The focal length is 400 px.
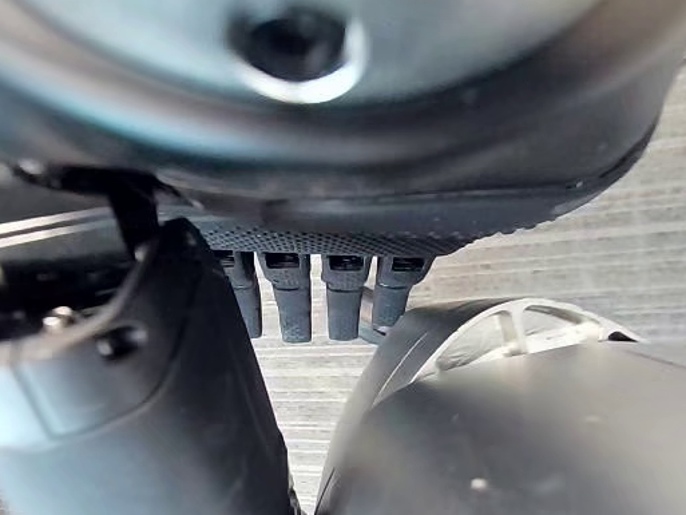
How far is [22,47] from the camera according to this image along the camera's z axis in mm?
42

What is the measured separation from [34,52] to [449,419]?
0.09m

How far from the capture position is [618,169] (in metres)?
0.07

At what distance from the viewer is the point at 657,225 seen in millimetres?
486

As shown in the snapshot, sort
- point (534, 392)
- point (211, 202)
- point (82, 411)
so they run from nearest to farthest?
point (82, 411), point (211, 202), point (534, 392)

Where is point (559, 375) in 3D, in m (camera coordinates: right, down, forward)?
(0.052, 0.028, 0.094)

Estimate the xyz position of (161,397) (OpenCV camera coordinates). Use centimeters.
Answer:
(-2.2, 1.7, 4.8)

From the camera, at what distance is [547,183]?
0.210 ft

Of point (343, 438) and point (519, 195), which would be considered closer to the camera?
point (519, 195)

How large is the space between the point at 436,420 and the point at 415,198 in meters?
0.05

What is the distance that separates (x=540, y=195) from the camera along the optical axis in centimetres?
6.6

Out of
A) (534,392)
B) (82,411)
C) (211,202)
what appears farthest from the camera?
(534,392)

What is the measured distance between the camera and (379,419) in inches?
3.76

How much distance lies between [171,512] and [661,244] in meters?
0.59

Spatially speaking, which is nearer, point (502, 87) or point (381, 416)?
point (502, 87)

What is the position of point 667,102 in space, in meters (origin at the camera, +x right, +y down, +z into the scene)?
(0.392, -0.186, 0.496)

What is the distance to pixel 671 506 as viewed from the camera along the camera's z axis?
5.7 centimetres

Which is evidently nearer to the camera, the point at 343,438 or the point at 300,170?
the point at 300,170

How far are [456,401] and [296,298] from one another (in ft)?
0.27

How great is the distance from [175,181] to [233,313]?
0.070 feet

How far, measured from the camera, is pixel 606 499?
0.06 meters

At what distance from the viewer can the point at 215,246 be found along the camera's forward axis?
86mm
